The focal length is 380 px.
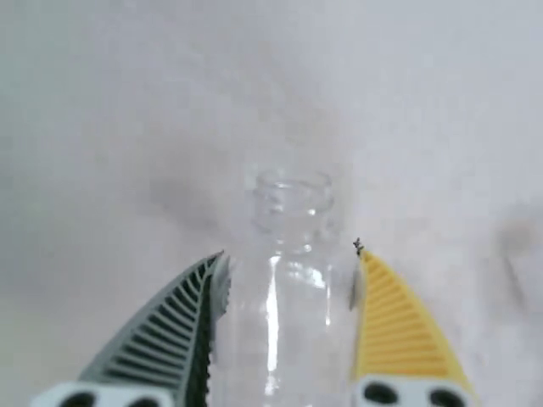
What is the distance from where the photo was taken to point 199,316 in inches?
3.81

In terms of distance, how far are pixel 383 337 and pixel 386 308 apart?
0.01 m

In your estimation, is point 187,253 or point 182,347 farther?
point 187,253

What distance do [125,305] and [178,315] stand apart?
0.08 metres

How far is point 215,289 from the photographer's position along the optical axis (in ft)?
0.36

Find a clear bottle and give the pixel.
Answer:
(293, 213)

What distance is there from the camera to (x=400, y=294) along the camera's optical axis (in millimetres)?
106

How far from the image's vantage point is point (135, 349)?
0.09 metres

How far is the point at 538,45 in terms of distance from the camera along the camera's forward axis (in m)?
0.14

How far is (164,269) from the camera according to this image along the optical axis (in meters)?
0.16

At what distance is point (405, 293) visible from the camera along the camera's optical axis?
10.6 cm

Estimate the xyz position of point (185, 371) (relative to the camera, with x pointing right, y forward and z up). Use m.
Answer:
(-0.019, 0.082, -0.036)

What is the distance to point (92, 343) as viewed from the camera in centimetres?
17.0

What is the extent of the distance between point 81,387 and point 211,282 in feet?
0.14

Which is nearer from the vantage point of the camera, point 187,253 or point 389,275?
point 389,275

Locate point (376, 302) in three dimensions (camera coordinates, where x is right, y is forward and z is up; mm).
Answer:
(28, 104, -27)

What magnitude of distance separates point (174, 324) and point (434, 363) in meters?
0.06
